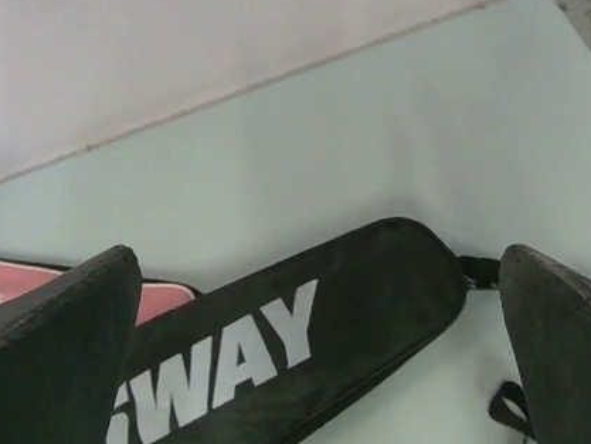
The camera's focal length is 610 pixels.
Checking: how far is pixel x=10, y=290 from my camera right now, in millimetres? roughly 625 millimetres
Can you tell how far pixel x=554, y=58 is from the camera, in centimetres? roughly 54.4 centimetres
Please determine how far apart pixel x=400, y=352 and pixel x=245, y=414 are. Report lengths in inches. roughly 4.7 inches
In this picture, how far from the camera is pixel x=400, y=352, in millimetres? roughly 421 millimetres
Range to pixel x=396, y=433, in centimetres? roughly 40.9 centimetres
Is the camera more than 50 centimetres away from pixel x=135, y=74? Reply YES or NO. YES
